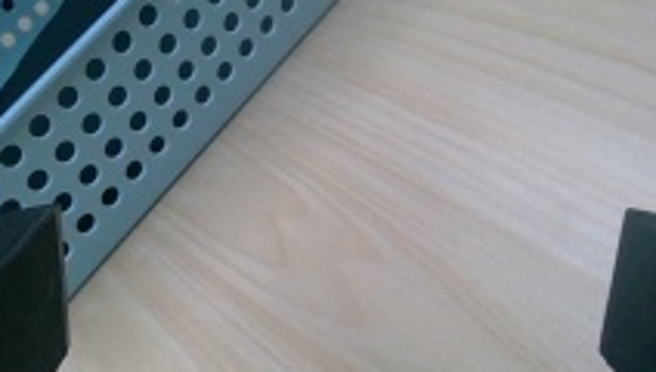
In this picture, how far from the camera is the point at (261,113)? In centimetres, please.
31.3
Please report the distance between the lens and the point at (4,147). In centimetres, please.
23.4
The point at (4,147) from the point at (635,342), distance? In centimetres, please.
21.9
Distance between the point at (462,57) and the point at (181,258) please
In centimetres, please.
14.4
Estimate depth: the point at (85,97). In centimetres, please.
25.2
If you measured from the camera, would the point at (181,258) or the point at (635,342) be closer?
point at (635,342)
